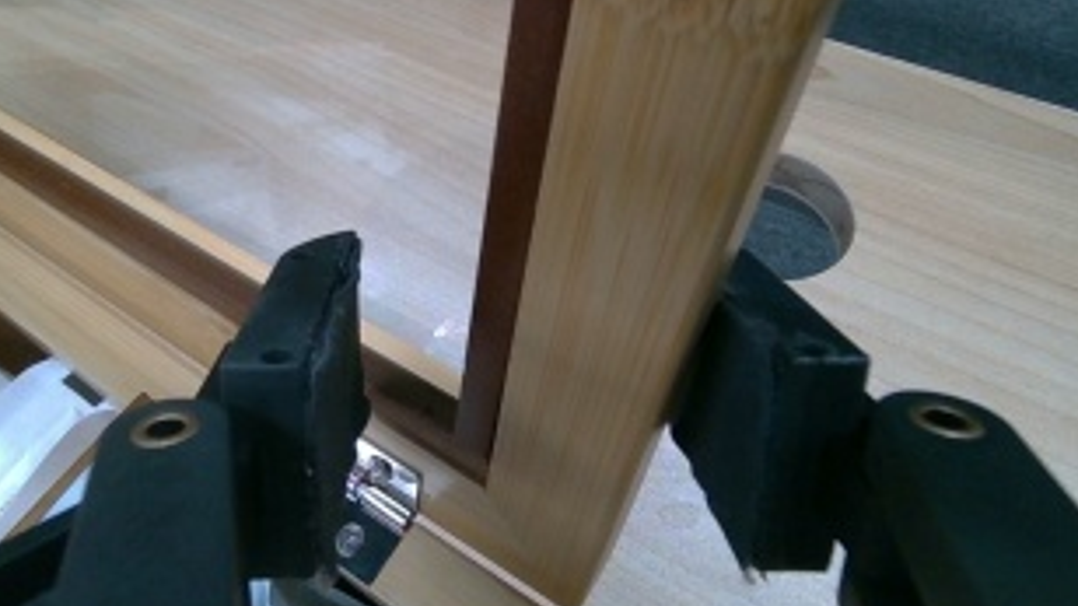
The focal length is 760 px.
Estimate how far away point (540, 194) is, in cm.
6.3
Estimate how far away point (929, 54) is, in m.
1.169
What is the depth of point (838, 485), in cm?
6.9
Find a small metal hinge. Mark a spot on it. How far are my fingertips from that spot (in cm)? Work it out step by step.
Where the fingertips would meet: pixel (506, 279), depth ≈ 11.2 cm
Small metal hinge: pixel (383, 488), depth ≈ 12.0 cm
Ahead = object depth - fingertip depth = 12.0 - 11.2 = 0.8 cm
Right of the fingertips ≈ -1.9 cm
Down from the fingertips ≈ 3.4 cm
Straight-line distance = √(ahead² + right² + down²) = √(0.8² + (-1.9)² + 3.4²) = 4.0 cm
